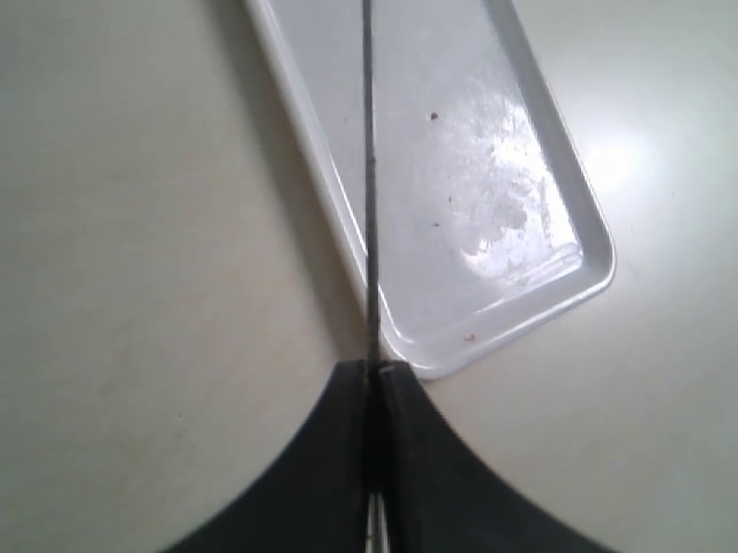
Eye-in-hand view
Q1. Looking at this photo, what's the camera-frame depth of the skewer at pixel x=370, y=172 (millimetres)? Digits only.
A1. 277

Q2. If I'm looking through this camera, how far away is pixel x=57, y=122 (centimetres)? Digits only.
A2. 21.1

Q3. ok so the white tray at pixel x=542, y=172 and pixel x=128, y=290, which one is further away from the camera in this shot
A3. white tray at pixel x=542, y=172

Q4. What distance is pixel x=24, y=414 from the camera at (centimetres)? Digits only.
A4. 18.2

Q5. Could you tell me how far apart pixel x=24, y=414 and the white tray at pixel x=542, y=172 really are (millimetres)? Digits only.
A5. 293

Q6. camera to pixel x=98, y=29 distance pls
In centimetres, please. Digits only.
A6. 22.9

